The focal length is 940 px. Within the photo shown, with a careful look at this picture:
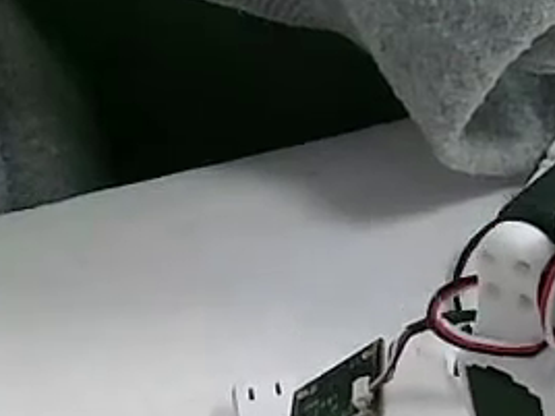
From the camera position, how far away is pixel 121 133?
67.1cm

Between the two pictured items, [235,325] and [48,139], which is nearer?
[235,325]

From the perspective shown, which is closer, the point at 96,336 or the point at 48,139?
the point at 96,336

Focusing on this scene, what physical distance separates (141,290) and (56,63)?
0.643ft

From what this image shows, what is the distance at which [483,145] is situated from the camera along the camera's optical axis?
0.516 meters

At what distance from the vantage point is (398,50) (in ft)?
1.584

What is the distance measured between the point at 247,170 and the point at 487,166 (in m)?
0.141

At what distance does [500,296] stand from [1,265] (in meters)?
0.354

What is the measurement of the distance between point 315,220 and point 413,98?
83 mm

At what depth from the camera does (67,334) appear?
1.534ft

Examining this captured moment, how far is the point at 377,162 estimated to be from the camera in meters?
0.552

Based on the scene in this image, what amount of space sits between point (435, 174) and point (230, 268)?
133 mm

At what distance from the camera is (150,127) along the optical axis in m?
0.666

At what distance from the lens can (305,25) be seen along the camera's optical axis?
55.5 centimetres

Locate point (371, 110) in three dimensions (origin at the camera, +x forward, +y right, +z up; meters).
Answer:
(0.645, 0.064, 0.065)

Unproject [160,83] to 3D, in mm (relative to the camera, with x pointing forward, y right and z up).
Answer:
(641, -78, 83)

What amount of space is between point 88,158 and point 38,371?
235 millimetres

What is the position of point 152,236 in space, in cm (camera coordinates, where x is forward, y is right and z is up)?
(52.3, -7.0, -1.6)

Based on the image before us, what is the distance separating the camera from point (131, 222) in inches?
21.15

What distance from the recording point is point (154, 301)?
480 mm
